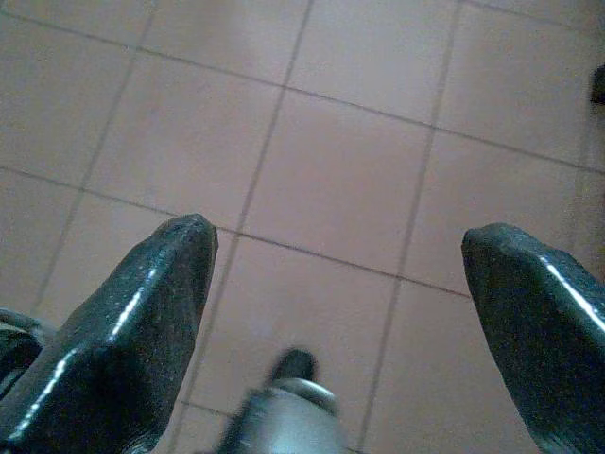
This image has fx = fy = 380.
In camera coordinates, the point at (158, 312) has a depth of 6.6 centimetres.
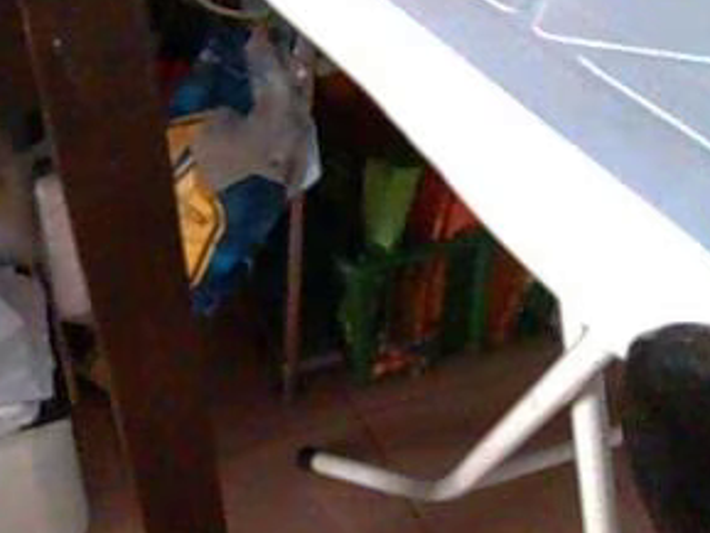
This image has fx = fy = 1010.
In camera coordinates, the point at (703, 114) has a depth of 26.4 centimetres.
